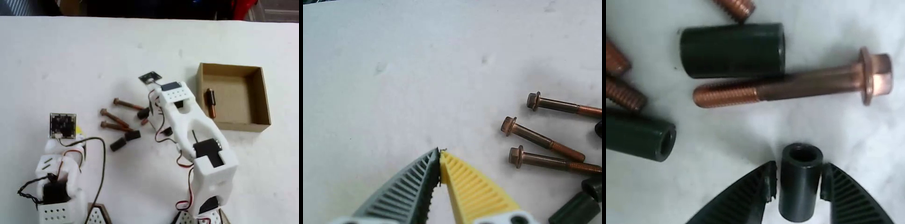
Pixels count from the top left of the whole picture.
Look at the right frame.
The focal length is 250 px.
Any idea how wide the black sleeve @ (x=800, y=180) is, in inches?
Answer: 0.7
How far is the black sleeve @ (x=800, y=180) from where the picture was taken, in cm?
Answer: 10.7
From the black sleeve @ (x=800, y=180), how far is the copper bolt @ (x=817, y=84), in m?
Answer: 0.043
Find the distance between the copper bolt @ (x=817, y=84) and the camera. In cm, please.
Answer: 8.5
